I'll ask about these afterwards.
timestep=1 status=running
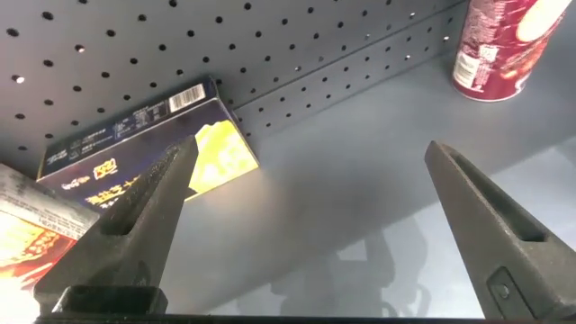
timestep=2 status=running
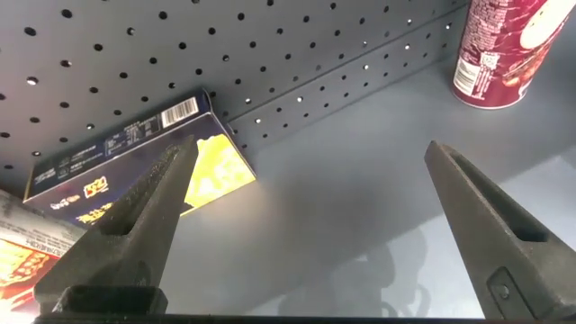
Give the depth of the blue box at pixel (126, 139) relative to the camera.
229 millimeters
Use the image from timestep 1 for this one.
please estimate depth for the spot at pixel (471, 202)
96 millimeters
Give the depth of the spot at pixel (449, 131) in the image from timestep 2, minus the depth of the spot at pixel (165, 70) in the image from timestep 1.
49 millimeters
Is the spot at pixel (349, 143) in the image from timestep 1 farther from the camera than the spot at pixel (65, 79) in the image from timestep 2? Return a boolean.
true
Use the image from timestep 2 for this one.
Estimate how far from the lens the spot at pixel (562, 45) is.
309 millimeters
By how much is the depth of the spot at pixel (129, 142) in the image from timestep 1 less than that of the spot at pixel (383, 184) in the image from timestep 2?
46 millimeters
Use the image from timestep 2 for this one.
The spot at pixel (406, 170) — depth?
281 millimeters
